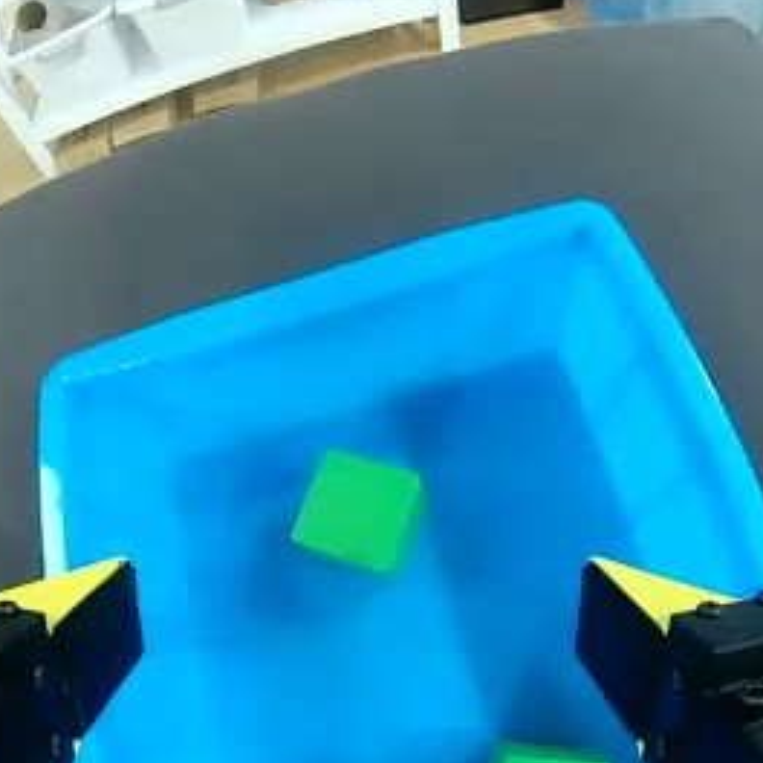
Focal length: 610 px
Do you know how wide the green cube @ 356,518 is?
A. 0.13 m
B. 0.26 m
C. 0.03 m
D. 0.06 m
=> C.
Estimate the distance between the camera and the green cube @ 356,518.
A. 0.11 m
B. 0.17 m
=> B.
